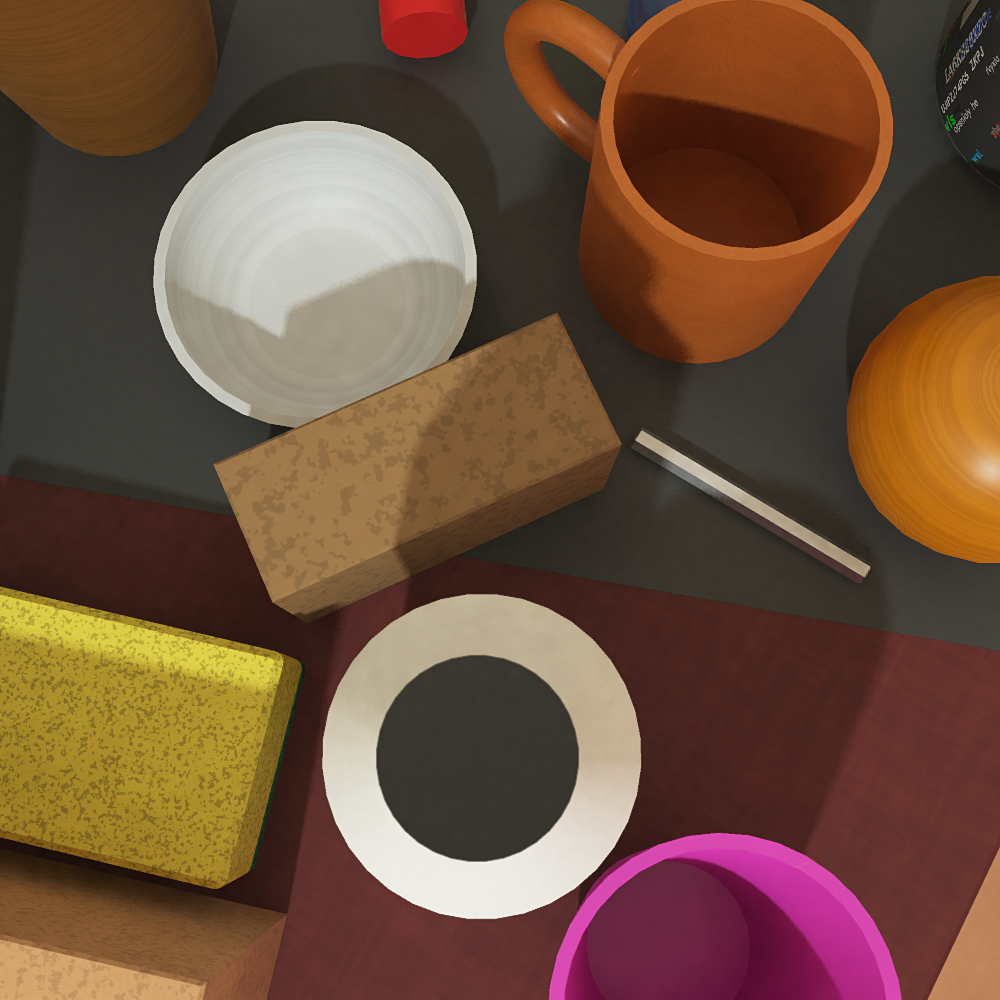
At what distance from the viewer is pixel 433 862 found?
215mm

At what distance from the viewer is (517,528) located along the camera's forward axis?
36.0cm

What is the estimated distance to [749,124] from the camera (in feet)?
1.169

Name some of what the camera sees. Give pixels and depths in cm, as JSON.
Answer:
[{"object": "mug", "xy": [711, 161], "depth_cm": 37.6}]

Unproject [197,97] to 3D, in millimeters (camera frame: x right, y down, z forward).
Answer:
(-88, -117, 374)

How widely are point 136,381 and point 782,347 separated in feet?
0.610

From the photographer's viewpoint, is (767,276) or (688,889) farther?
(688,889)

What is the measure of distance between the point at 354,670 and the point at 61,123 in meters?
0.203

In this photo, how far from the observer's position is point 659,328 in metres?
0.347

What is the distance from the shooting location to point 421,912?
34.2 centimetres

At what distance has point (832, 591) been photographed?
1.172 feet

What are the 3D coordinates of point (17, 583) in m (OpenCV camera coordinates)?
(-0.134, 0.023, 0.358)

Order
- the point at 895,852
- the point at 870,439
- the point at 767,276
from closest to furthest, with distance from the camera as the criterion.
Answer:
the point at 767,276, the point at 870,439, the point at 895,852

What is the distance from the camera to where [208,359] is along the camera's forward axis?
0.350 meters

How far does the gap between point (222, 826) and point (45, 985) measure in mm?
66

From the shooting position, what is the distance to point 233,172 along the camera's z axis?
0.355 m

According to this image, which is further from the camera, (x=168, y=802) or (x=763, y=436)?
(x=763, y=436)

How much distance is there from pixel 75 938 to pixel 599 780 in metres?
0.117
